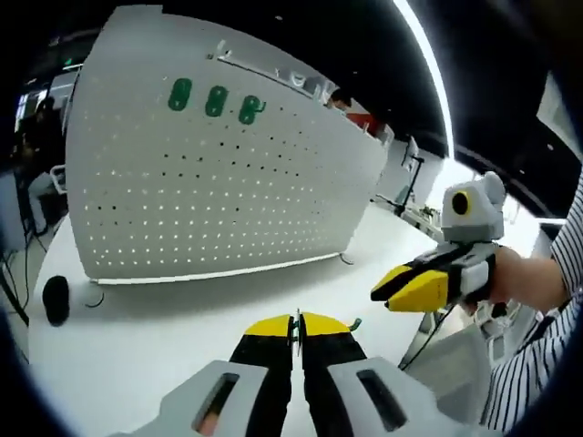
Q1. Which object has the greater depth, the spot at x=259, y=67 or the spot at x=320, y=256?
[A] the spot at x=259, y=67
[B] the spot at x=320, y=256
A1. A

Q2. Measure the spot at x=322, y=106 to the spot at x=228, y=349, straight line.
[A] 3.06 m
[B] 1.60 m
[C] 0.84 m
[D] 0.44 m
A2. D

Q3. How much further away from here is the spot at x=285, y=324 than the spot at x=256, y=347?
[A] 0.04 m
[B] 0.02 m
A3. B

